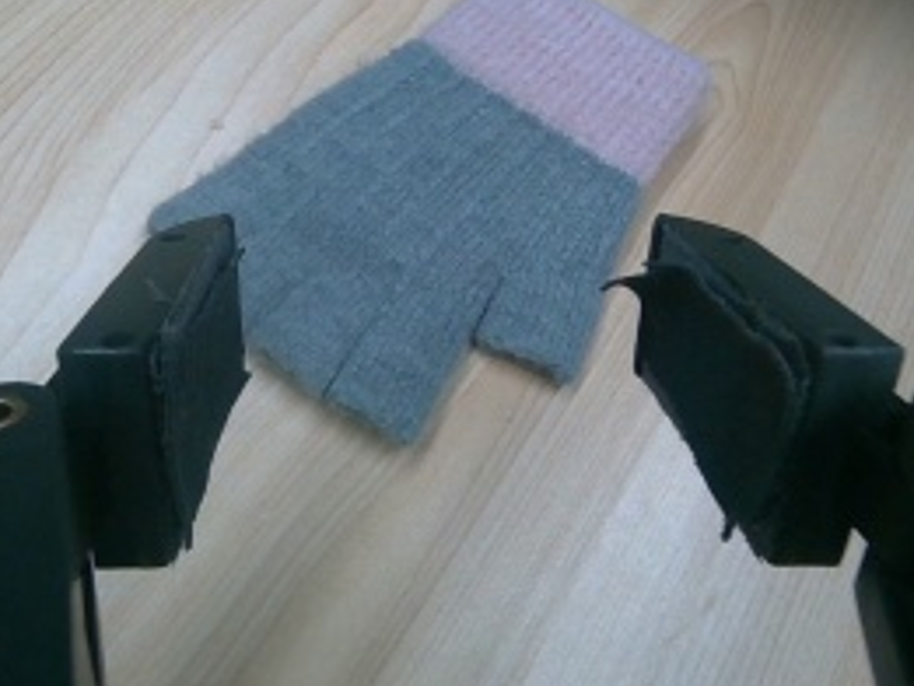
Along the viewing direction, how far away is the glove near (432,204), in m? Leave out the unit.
0.208
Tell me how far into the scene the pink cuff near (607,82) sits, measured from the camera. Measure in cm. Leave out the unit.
22.8
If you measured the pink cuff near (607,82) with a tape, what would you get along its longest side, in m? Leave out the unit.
0.080
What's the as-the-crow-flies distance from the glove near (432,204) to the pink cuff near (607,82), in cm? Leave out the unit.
7.0
